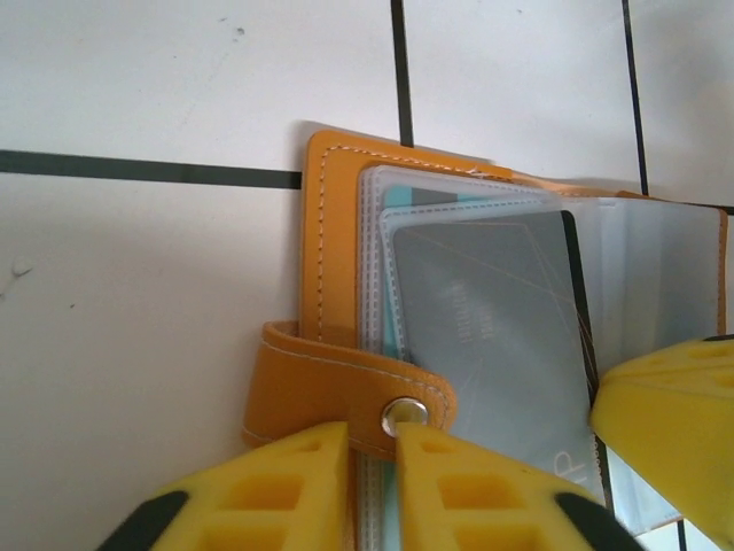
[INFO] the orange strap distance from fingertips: 18 mm
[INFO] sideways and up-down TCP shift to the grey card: right: 29 mm, up: 13 mm
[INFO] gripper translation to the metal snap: right: 6 mm, up: 11 mm, back: 3 mm
